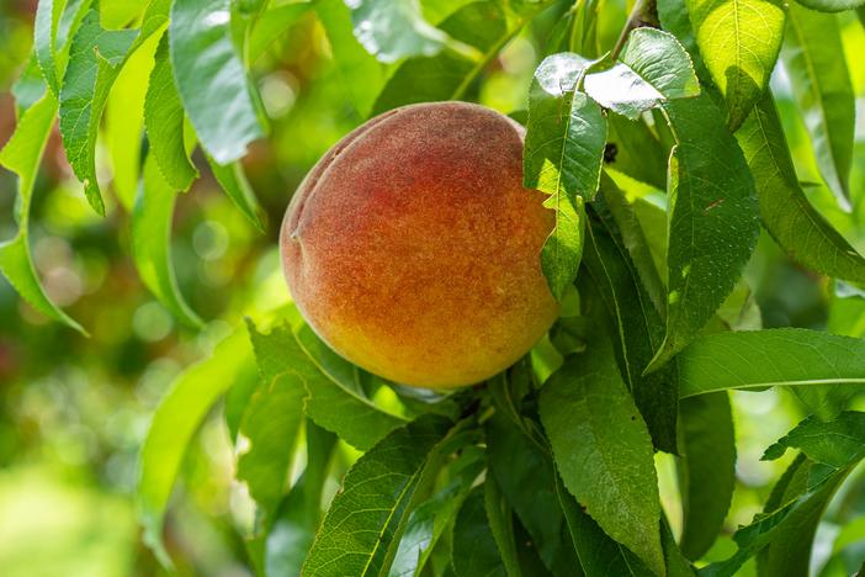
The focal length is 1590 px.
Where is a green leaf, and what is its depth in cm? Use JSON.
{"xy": [705, 220], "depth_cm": 38.3}
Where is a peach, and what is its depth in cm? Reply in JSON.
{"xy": [423, 245], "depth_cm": 41.6}
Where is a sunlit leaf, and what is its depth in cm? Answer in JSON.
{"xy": [562, 159], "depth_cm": 38.2}
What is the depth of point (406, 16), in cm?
39.9
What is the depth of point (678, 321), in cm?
38.0
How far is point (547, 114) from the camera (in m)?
0.383
